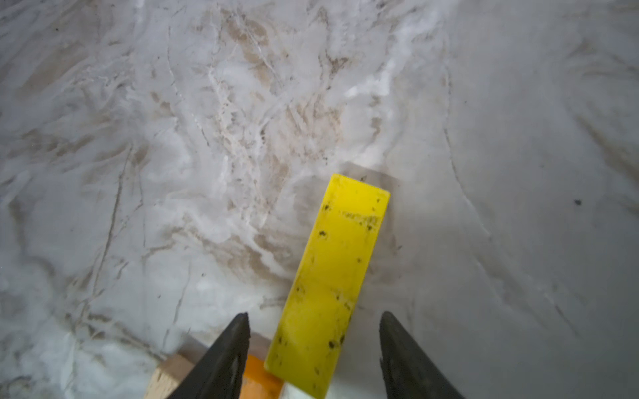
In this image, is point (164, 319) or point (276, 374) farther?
point (164, 319)

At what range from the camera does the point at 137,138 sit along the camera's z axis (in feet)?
0.497

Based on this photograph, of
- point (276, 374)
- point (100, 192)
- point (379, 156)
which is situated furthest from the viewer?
point (100, 192)

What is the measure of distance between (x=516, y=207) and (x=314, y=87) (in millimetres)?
122

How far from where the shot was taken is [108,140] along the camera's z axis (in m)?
0.155

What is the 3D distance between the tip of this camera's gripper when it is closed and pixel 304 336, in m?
0.008

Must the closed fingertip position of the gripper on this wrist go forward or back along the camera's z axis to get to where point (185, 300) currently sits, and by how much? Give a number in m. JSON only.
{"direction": "forward", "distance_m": 0.029}

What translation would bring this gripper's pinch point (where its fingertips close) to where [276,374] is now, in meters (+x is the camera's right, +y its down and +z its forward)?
(-0.017, 0.021, 0.001)

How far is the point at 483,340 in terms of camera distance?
9.9 centimetres

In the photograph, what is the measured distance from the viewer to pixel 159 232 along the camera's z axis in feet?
0.443

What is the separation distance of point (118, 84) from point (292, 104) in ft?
0.444

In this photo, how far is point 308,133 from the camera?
132mm

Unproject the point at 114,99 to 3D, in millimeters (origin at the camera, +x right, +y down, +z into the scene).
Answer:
(-145, -66, 162)

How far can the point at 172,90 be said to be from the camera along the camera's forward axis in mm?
154

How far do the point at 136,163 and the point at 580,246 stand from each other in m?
0.245

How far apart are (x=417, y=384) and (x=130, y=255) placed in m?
0.159

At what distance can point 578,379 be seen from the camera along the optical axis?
0.091 metres

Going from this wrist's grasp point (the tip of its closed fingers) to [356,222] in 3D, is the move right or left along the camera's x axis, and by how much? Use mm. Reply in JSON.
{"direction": "right", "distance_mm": 18}

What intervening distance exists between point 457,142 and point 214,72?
0.511 feet

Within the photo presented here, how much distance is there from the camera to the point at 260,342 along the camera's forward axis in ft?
0.373

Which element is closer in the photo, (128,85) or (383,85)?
(383,85)

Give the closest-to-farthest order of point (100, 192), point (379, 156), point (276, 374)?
1. point (276, 374)
2. point (379, 156)
3. point (100, 192)

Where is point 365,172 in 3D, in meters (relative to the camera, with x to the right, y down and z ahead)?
(0.027, -0.013, 0.122)

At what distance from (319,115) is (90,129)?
0.165 m

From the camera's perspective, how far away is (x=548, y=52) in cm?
11.8

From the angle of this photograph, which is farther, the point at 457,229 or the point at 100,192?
the point at 100,192

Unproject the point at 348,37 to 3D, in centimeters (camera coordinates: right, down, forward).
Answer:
(2.1, -9.4, 14.0)
